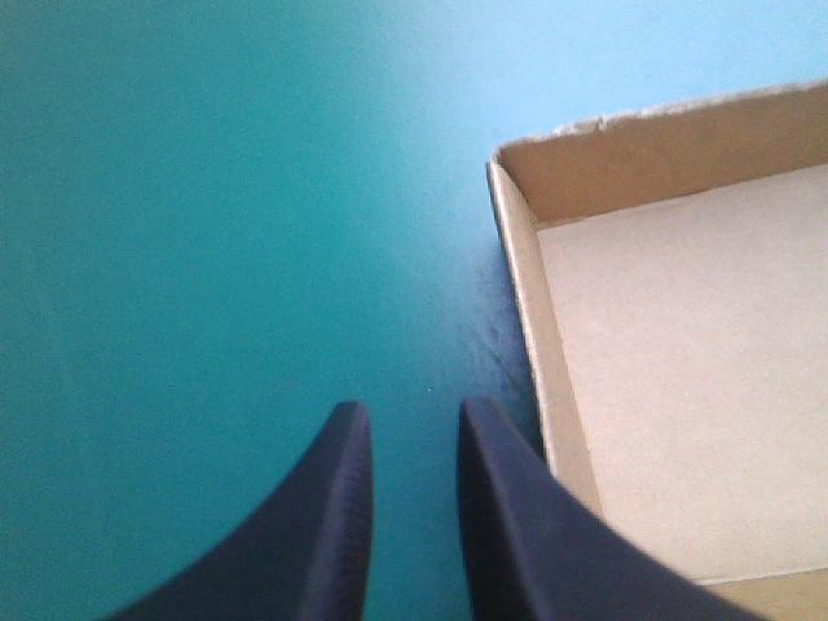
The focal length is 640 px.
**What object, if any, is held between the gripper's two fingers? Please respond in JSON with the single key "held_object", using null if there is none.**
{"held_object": null}

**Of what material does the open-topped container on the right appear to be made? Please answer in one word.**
Cardboard

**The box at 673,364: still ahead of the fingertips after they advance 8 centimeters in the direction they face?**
Yes

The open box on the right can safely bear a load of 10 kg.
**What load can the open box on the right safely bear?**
10 kg

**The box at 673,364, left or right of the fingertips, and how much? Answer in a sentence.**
The left/right displacement of the box at 673,364 relative to the tool tip is 12.5 centimeters right.

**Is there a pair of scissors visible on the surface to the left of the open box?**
No, there are no scissors.

